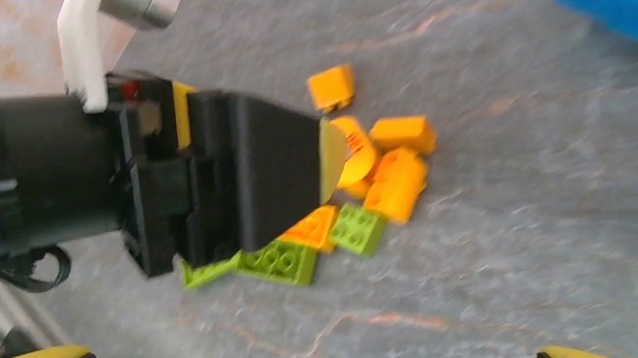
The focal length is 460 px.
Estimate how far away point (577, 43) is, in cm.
33.1
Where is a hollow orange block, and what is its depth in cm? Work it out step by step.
Location: (401, 173)
Edges: (383, 214), (413, 150)
Span in pixels = sqrt((413 - 383)**2 + (214 - 150)**2) = 71 px
True span ~ 5.1 cm
Distance from the camera = focal length * true span / span in pixels = 460 * 5.1 / 71 = 33.0 cm
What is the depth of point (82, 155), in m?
0.156
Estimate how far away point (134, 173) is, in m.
0.145
